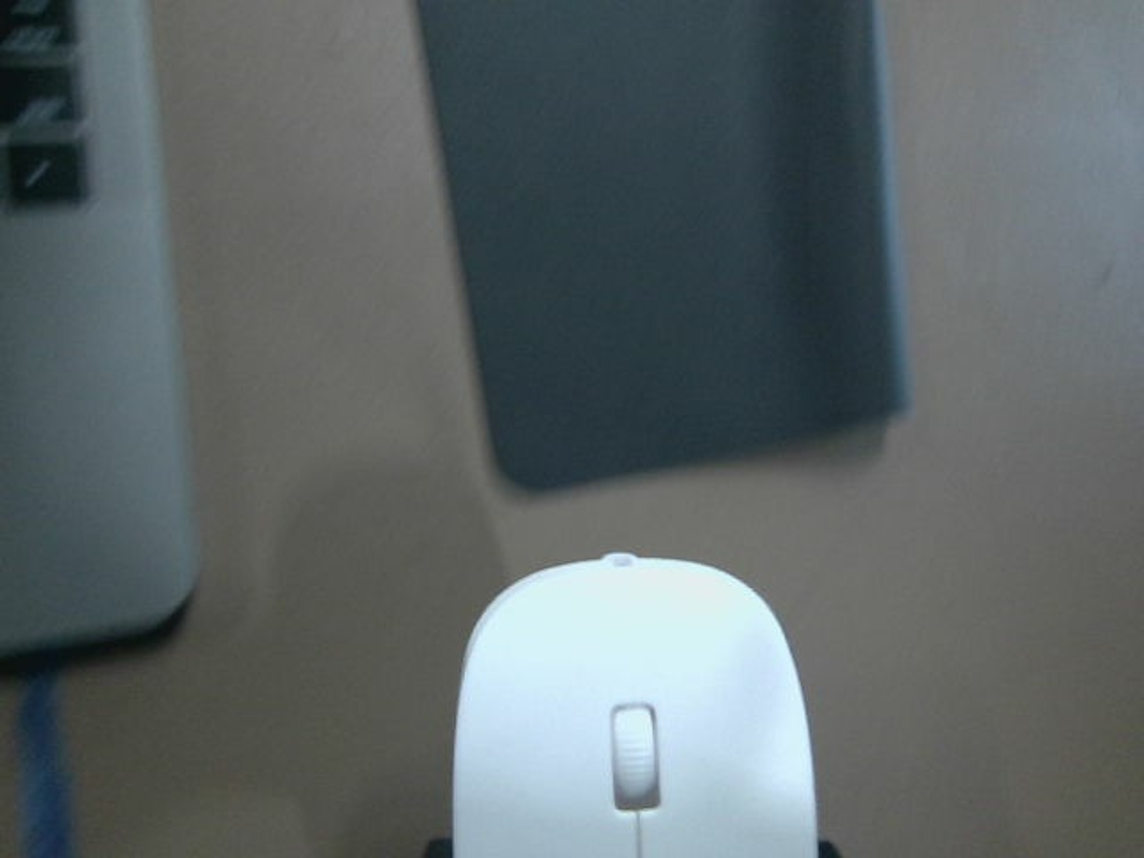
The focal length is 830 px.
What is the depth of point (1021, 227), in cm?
28.1
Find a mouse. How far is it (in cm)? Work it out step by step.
Pixel: (626, 717)
Edge pixels: (458, 705), (805, 705)
Apparent span = 805 - 458 = 347 px
Real span ~ 5.4 cm
Depth = focal length * real span / apparent span = 830 * 5.4 / 347 = 12.9 cm
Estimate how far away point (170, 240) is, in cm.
20.6
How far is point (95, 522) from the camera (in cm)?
18.9
